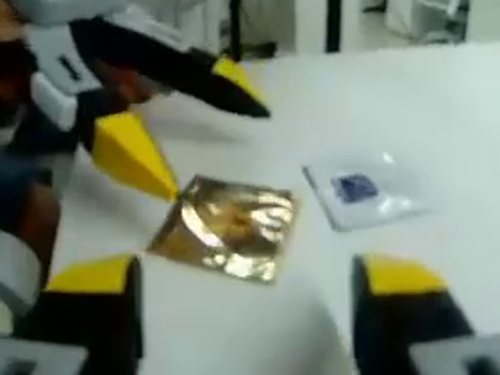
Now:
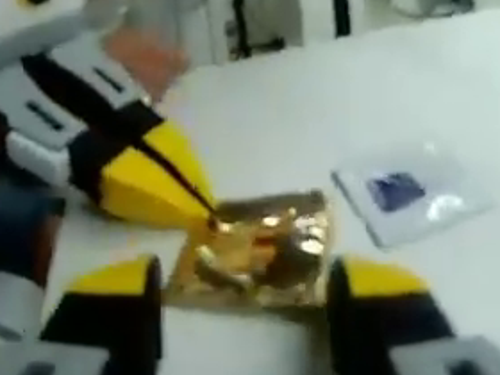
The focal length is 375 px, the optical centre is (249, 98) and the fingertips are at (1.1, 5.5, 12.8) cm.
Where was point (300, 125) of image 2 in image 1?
[281, 125]
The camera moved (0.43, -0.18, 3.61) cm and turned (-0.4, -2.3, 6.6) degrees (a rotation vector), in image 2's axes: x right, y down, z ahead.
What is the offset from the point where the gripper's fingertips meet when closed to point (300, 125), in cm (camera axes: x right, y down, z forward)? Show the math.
In image 1: (281, 125)
Lens distortion: small
Without the rotation = (281, 125) rotated by (0.4, 2.3, -6.6) degrees = (299, 118)
Parallax in y = 118 − 125 = -7 px, too small to triangulate
Estimated depth ≈ 23.8 cm
Right of the camera = (x − centre x) × depth ÷ focal length = (300 − 249) × 23.8 ÷ 375 = 3.2 cm
Down from the camera = (y − centre y) × depth ÷ focal length = (125 − 98) × 23.8 ÷ 375 = 1.7 cm
Offset = (right, down, depth) − fingertips = (3.2, 1.7, 23.8) − (1.1, 5.5, 12.8) = (2.1, -3.8, 11.0) cm
Between the fingers? no
